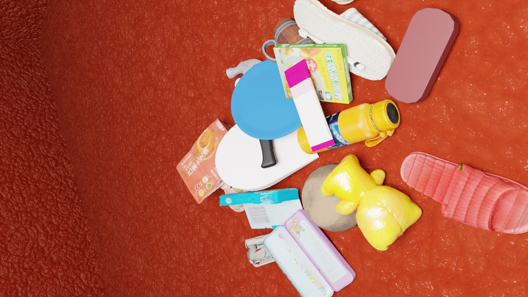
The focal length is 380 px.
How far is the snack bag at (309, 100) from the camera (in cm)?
83.4
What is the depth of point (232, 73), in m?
0.985
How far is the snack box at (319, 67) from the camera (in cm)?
84.3
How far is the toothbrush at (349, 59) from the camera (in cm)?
82.1
